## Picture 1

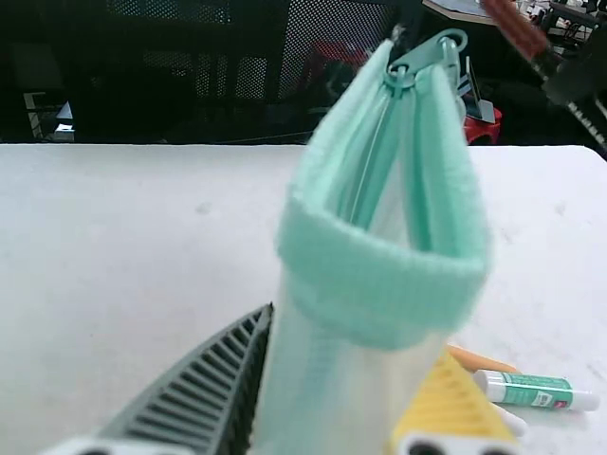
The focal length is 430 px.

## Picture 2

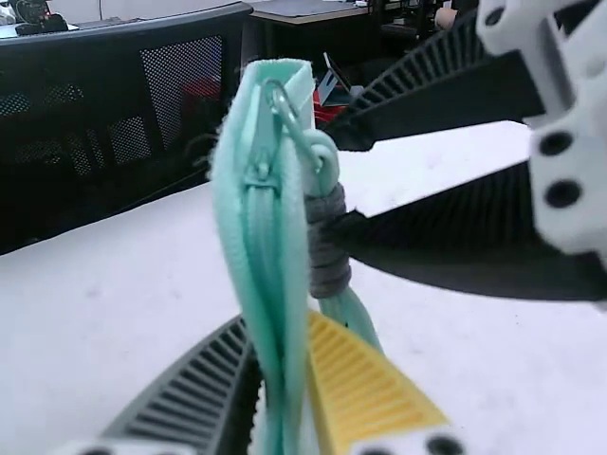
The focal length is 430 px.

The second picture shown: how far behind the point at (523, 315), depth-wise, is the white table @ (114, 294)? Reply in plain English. By about 2.3 inches.
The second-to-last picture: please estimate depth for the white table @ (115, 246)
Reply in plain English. About 14.2 inches from the camera.
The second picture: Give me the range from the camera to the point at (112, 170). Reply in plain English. Maybe 25.1 inches.
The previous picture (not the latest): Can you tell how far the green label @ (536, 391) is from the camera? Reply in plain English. Roughly 11.4 inches.
